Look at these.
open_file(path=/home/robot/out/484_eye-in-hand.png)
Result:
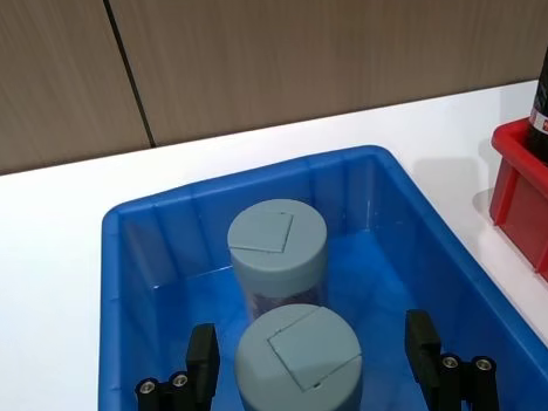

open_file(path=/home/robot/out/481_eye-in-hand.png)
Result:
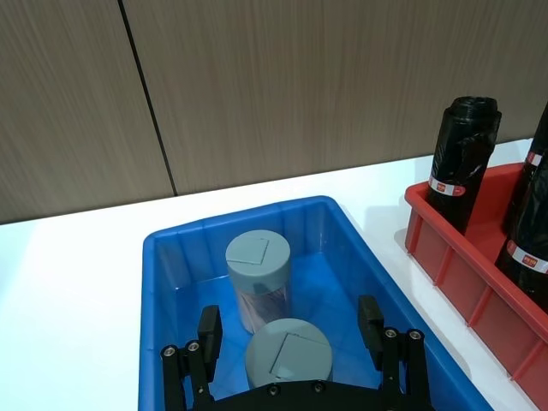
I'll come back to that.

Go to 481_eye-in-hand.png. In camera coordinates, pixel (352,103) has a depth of 45 cm.
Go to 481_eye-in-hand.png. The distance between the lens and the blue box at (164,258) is 30 cm.
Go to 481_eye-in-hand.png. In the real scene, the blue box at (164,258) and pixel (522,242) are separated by 28 cm, point to point.
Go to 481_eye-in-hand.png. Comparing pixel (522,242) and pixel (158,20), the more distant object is pixel (158,20).
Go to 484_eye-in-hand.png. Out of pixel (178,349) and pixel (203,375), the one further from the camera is pixel (178,349).
